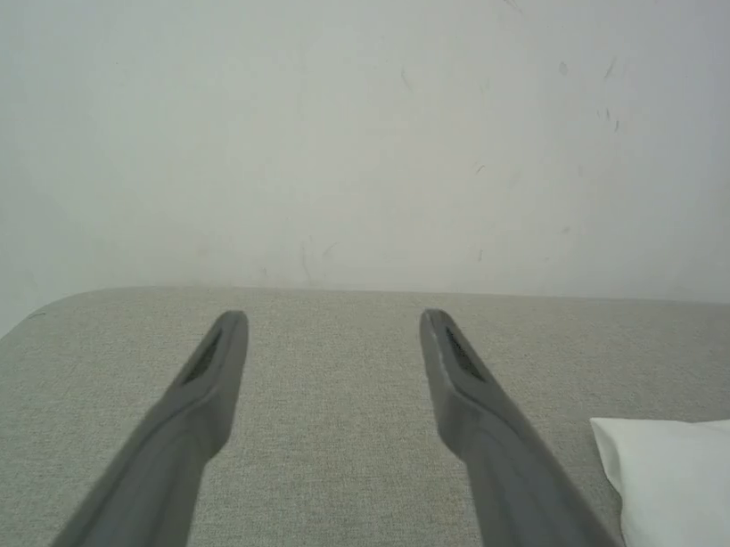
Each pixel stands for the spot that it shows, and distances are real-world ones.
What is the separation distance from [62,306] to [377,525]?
418 mm

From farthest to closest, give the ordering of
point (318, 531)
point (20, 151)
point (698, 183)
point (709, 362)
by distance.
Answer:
point (698, 183)
point (20, 151)
point (709, 362)
point (318, 531)

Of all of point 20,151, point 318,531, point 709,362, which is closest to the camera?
point 318,531

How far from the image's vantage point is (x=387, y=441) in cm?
29.0

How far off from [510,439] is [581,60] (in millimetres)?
616

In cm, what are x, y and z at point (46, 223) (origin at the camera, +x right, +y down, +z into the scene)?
(-44.2, -6.9, 58.2)

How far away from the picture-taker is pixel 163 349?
37.2cm

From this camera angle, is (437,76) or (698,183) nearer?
(437,76)

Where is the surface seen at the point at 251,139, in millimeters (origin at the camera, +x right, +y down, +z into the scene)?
(-148, -173, 557)

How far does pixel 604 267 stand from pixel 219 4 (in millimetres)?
660

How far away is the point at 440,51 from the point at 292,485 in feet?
1.628

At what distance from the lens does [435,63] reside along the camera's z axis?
0.534 meters

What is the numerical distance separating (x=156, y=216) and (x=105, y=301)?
0.560 ft

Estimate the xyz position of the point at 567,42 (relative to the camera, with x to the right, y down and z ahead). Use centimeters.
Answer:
(24.8, -28.5, 53.6)

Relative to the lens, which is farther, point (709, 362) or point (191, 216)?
point (191, 216)

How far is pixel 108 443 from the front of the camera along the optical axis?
0.275 metres

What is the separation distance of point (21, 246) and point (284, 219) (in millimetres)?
376

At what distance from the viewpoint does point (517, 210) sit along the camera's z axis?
0.644m

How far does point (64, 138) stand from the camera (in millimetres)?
530

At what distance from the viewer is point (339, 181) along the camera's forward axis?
59.5cm

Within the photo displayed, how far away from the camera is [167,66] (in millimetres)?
505

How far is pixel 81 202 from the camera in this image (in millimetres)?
574

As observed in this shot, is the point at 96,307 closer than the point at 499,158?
Yes
